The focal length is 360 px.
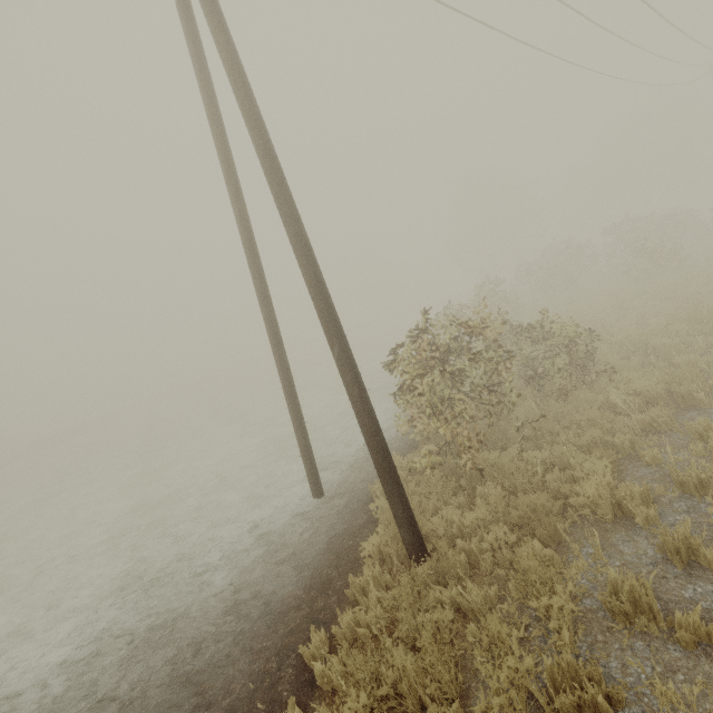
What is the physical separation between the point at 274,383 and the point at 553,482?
3290cm

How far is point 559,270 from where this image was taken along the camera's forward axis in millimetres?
25625

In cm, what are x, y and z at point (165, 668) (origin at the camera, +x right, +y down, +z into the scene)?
(-269, 440, 502)

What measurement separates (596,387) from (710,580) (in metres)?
5.37

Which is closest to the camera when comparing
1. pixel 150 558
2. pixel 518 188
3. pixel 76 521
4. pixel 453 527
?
pixel 453 527

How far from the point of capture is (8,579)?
10.3m

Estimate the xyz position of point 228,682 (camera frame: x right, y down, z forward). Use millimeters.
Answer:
(-1592, 4067, 4449)

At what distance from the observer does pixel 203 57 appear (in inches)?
211

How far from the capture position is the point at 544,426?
7316 millimetres

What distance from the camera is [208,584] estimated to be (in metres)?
6.63

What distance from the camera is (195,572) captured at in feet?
23.7

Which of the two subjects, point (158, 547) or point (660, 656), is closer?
point (660, 656)

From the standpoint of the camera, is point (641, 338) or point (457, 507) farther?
point (641, 338)

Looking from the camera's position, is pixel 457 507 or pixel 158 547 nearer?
pixel 457 507

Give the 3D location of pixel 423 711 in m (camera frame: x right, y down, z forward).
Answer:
(0.63, 3.34, 3.35)

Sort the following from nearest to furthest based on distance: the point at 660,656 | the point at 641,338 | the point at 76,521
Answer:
the point at 660,656 < the point at 641,338 < the point at 76,521

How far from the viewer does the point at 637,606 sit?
338 centimetres

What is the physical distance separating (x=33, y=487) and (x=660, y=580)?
1268 inches

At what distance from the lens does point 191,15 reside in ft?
16.9
